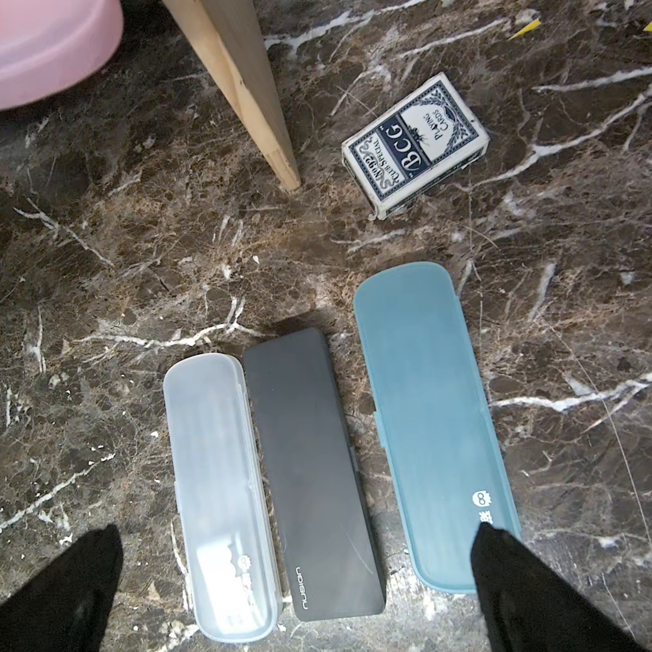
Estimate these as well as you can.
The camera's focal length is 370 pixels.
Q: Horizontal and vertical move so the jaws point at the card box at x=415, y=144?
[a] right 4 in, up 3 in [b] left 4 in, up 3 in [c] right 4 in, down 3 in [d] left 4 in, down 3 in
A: a
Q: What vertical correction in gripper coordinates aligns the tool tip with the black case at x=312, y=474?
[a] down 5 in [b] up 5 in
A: a
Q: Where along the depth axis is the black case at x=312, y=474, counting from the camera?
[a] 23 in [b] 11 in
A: b
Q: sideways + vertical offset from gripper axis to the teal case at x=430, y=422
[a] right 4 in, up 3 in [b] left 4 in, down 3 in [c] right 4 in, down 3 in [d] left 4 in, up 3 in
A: c
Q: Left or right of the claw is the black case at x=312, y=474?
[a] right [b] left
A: a
